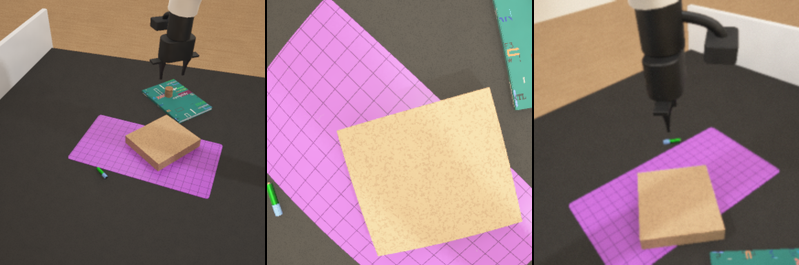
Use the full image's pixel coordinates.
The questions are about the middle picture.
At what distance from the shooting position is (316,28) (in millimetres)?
350

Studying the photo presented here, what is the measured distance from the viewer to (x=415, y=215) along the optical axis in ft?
1.045

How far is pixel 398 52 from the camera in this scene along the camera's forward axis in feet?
1.110

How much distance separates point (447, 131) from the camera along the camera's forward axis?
306 mm

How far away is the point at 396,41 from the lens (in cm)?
33.8

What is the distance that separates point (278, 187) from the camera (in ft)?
1.243

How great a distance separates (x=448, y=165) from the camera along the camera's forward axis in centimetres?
30.8

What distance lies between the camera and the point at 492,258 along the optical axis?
34.0cm
